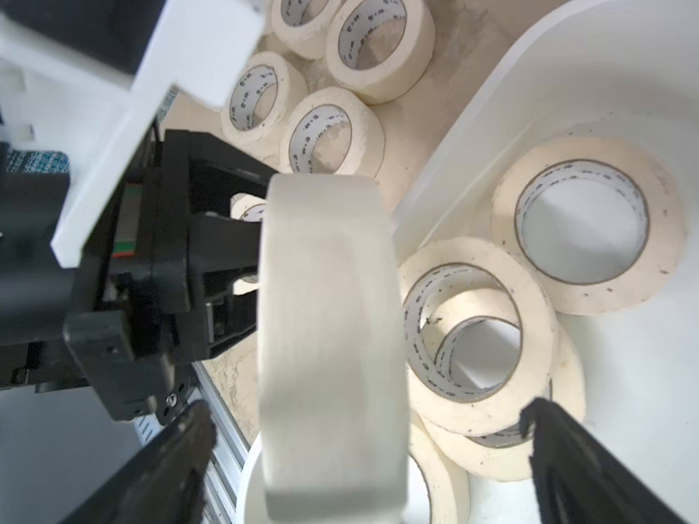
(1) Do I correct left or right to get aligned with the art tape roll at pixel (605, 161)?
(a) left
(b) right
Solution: b
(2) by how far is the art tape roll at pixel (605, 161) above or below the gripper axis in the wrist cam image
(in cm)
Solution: 0.7cm up.
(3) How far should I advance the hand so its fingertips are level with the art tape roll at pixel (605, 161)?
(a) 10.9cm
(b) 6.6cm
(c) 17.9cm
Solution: c
